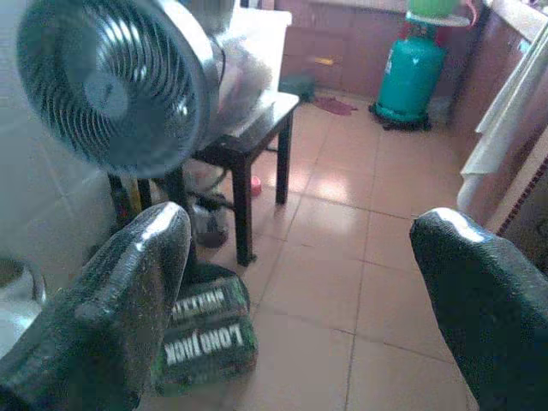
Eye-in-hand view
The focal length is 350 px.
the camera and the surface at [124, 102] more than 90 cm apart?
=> No.
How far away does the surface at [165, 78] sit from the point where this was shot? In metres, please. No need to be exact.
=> Around 0.44 m.
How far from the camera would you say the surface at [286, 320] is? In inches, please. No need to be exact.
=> Around 37 in.
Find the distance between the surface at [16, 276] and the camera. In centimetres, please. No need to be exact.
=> Around 63 cm.
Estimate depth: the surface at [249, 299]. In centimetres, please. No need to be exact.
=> Around 96 cm.
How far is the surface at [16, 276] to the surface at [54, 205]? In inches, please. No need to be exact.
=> Around 11 in.
